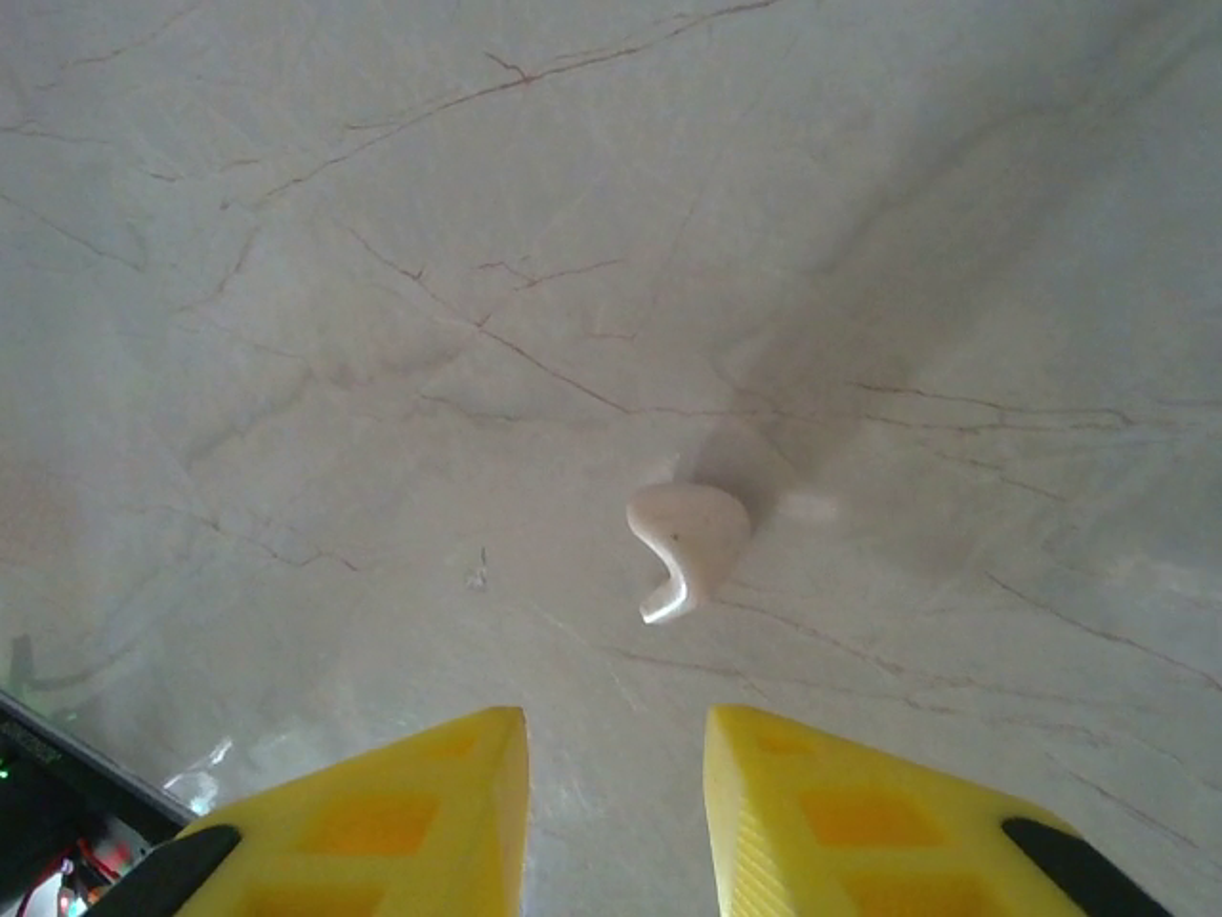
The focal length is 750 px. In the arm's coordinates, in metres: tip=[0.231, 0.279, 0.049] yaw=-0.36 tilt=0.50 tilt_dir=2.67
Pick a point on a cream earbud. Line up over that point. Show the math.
Cream earbud: at (682, 541)
Going straight down, the gripper lands at: (726, 589)
Error right in the image ≈ -0.003 m
Error up in the image ≈ 0.014 m
Image right, in the arm's axes = (cos(yaw), sin(yaw)) = (cos(-0.36), sin(-0.36)) = (0.936, -0.352)
Image up, in the arm's axes = (-sin(yaw), cos(yaw)) = (0.352, 0.936)
Move = error right · image right + error up · image up = -0.003 · (0.936, -0.352) + 0.014 · (0.352, 0.936) = (0.002, 0.014) m
Target = tip + move = (0.231, 0.279) + (0.002, 0.014) = (0.233, 0.293) m
Length of the move = √(0.002² + 0.014²) = 0.014 m
Lined up to begin with (within 0.02 m)? 0.014 < 0.02, so yes
